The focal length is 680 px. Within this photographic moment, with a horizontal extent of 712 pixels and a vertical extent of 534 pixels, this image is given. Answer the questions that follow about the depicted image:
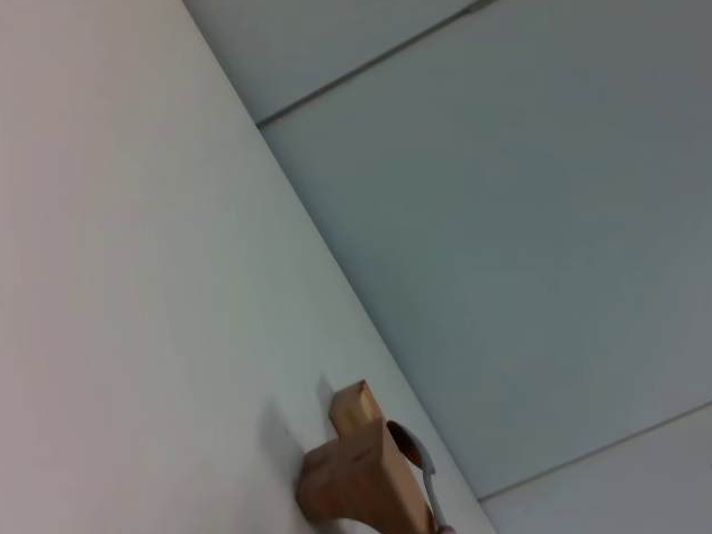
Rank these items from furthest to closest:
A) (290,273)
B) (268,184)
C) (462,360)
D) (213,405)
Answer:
(462,360), (268,184), (290,273), (213,405)

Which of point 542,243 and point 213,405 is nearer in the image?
point 213,405

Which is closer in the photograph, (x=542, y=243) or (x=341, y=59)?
(x=341, y=59)

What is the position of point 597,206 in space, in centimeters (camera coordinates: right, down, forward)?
(18.0, -4.5, 51.6)

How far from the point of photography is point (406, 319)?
55.0cm

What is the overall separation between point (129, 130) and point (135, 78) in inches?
1.66

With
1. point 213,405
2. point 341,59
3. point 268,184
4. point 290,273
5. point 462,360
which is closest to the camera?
point 213,405

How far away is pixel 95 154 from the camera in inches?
7.42

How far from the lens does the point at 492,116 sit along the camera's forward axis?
0.48 meters

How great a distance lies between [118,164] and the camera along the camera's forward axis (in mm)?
201

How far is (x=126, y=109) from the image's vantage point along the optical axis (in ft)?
0.75

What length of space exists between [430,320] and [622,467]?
0.801 ft

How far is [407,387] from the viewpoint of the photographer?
561 millimetres

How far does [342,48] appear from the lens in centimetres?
44.9

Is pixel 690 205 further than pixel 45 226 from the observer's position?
Yes

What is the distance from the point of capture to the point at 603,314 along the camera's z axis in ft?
1.83

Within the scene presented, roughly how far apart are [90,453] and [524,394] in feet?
1.67

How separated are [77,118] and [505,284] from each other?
1.331 ft

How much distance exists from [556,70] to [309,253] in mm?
210

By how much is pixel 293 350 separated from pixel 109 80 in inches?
4.84

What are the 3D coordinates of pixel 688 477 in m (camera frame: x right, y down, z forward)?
(0.310, 0.196, 0.647)

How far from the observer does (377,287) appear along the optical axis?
0.54 metres

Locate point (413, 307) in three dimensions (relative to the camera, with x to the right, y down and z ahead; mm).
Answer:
(46, 32, 545)
